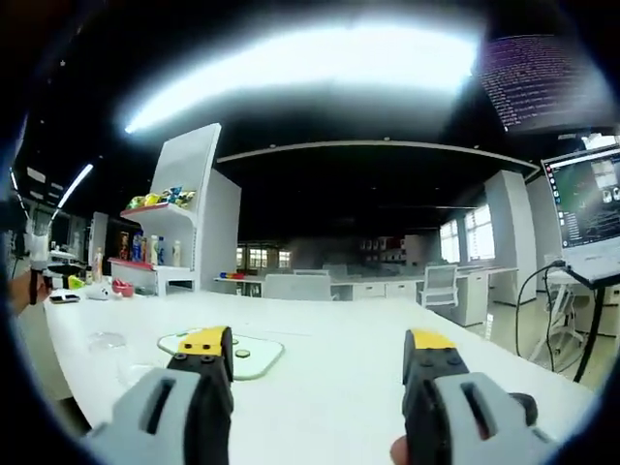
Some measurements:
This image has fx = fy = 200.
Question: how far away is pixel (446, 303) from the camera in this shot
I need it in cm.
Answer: 207.9 cm

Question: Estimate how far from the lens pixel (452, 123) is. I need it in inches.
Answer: 84.0 in

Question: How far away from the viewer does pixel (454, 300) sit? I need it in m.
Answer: 2.058 m

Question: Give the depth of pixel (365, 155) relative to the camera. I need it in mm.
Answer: 3218 mm

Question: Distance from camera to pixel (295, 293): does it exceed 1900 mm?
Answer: nope

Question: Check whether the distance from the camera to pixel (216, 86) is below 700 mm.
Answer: nope

